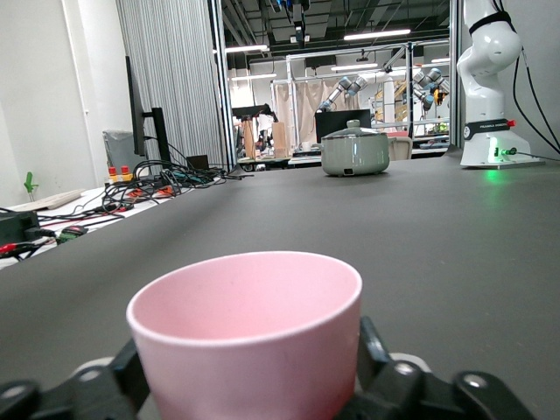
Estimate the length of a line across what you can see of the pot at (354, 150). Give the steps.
Actual size: about 23.2 cm
Opposite edges: (321, 147), (388, 147)
Apparent size = 388 - 321 = 67 px
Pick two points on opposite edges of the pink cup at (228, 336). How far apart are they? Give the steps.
Actual size: about 6.9 cm
Opposite edges: (133, 336), (358, 336)
Apparent size = 358 - 133 = 225 px
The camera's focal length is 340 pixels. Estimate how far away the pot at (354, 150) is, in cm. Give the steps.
Depth = focal length * actual size / apparent size = 340 * 23.2 / 67 = 117.7 cm
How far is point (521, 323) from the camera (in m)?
0.219
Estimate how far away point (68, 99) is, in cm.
242.2
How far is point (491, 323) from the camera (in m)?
0.222
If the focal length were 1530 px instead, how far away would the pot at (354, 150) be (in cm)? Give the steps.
Depth = focal length * actual size / apparent size = 1530 * 23.2 / 67 = 529.8 cm
